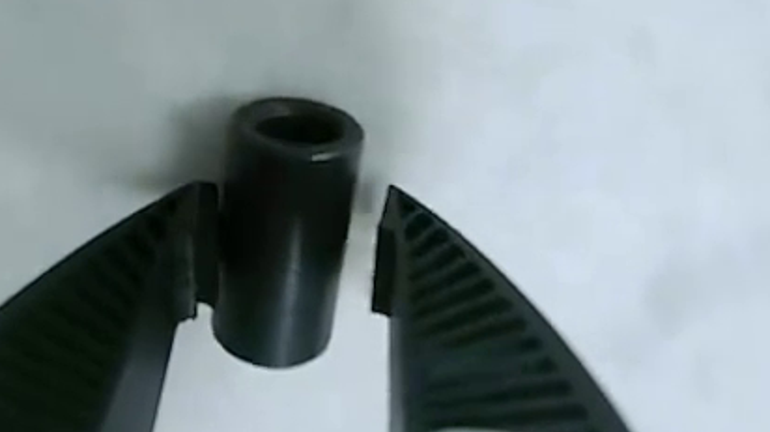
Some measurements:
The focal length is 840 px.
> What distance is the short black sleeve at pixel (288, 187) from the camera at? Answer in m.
roughly 0.124 m
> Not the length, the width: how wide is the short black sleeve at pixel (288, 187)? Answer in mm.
roughly 20 mm
